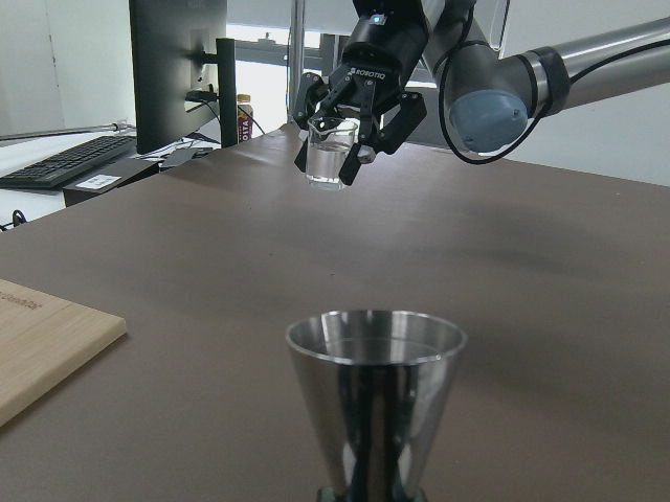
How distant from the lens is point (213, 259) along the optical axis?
63.6cm

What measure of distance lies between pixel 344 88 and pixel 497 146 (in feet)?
0.653

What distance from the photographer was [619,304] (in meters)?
0.613

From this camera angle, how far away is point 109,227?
70.0cm

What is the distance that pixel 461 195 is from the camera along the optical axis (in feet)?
3.141

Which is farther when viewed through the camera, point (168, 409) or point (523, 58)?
point (523, 58)

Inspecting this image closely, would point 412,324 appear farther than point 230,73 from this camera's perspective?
No

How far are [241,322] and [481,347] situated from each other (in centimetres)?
25.3

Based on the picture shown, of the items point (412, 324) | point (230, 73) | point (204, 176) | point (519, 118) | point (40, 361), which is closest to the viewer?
point (412, 324)

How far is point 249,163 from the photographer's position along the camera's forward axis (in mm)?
1043

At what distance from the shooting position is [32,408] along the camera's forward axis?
387mm

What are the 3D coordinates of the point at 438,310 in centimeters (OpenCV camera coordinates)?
(12.0, 6.6, 57.0)

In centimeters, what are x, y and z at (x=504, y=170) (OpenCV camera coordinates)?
(39.8, -19.6, 115.2)

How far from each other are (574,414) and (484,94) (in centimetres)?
34.5

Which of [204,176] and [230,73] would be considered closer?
[204,176]

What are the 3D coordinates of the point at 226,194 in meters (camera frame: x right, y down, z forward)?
(-0.193, -0.106, 0.861)

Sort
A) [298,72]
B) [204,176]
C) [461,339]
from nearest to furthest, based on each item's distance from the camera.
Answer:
[461,339]
[204,176]
[298,72]

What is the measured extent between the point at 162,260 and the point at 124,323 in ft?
0.526

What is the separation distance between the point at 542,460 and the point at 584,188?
84.5 centimetres

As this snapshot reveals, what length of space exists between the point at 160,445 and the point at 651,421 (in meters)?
0.415

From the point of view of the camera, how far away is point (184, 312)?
0.526m

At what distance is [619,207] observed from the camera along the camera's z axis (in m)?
0.966

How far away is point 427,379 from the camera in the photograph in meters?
0.111
